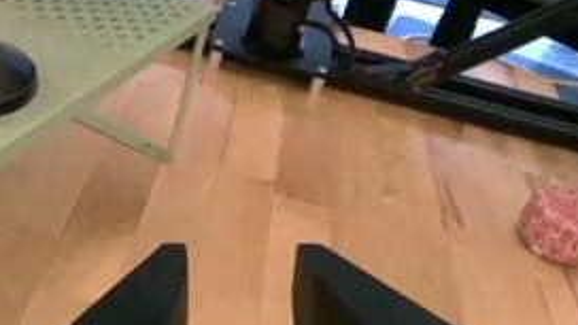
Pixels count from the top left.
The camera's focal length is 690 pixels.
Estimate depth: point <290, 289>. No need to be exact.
Looks like 19 inches.
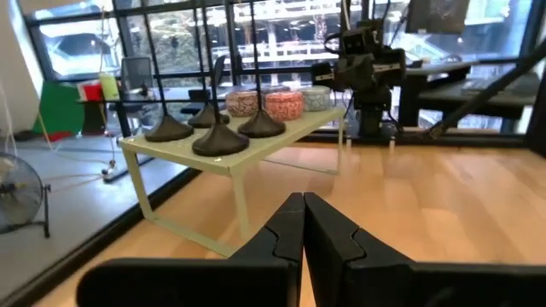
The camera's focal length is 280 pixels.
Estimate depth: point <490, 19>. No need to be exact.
Looks like 115 inches.
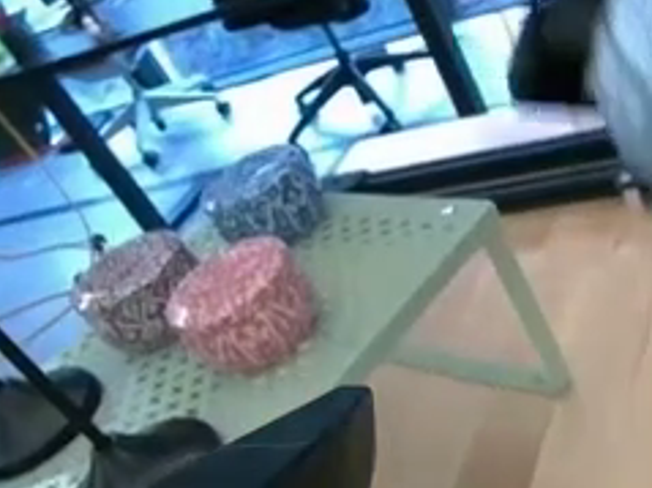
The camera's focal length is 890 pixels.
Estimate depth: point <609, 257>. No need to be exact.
Looks like 23 inches.
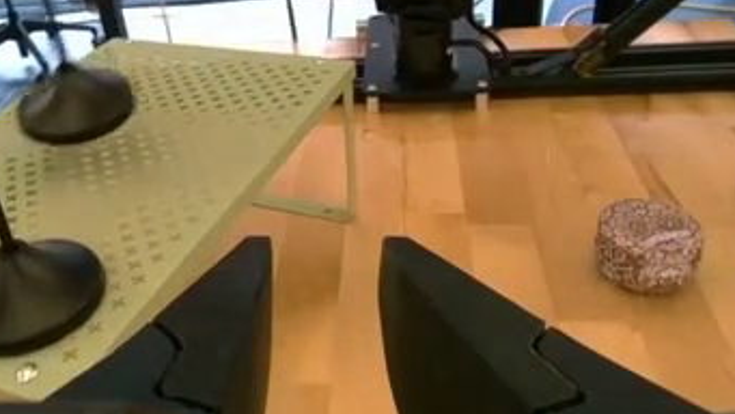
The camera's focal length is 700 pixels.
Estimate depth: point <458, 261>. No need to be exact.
Looks like 21 inches.
